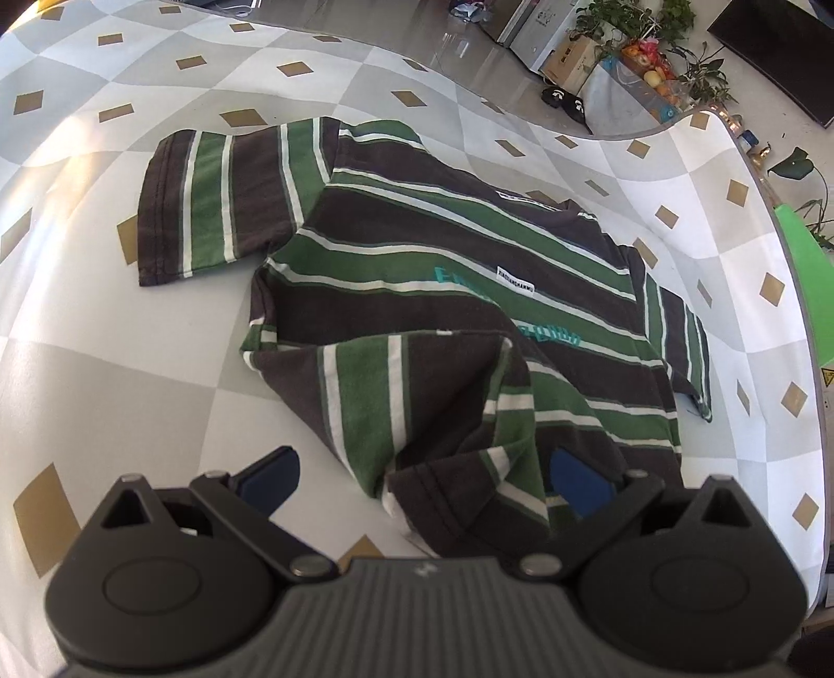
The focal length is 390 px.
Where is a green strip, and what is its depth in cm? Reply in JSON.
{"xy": [360, 359], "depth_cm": 17.5}
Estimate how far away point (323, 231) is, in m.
0.243
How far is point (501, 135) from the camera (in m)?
0.553
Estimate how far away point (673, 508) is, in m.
0.078
